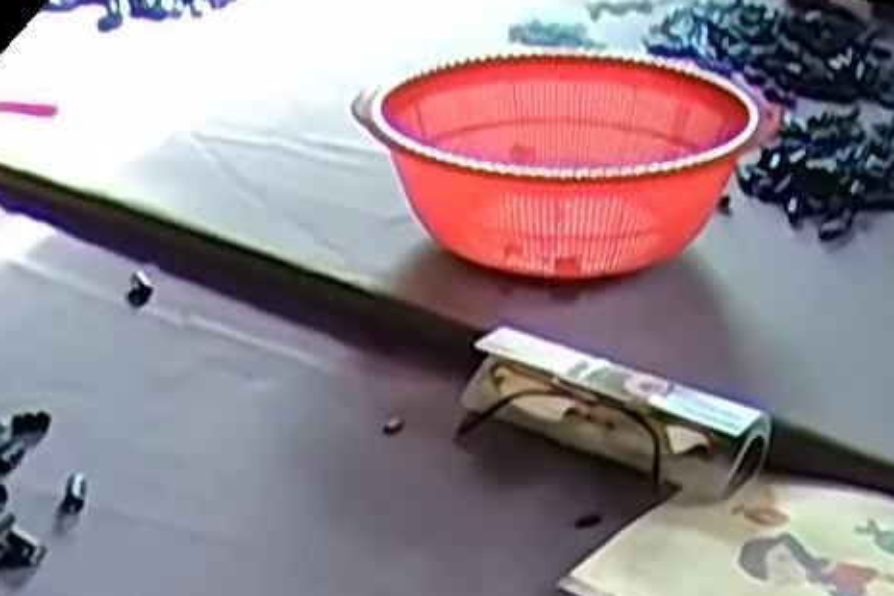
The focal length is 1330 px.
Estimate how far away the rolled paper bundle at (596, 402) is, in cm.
64.8
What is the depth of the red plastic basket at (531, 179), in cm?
80.1
